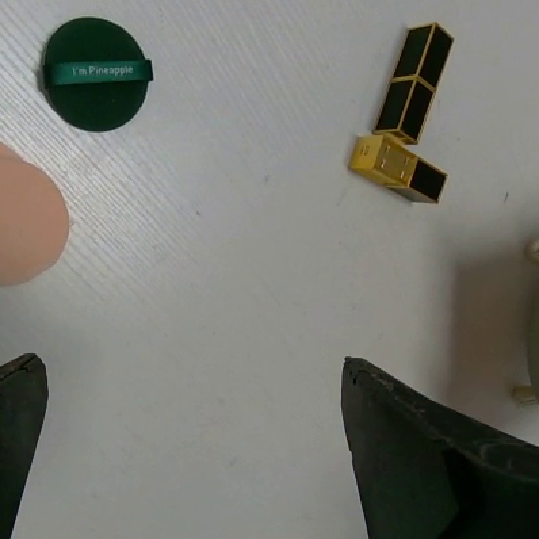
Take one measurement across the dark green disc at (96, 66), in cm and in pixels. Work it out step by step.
Actual span: about 5.2 cm
Edge pixels: (96, 18), (96, 130)
Apparent span = 130 - 18 = 112 px
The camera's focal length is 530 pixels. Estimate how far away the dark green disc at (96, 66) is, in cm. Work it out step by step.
Distance from the camera = focal length * actual span / apparent span = 530 * 5.2 / 112 = 24.6 cm
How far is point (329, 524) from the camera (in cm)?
43.6
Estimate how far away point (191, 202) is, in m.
0.306
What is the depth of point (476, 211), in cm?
44.2
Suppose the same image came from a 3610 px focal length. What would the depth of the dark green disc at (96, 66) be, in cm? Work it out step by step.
Distance from the camera = focal length * actual span / apparent span = 3610 * 5.2 / 112 = 167.6 cm
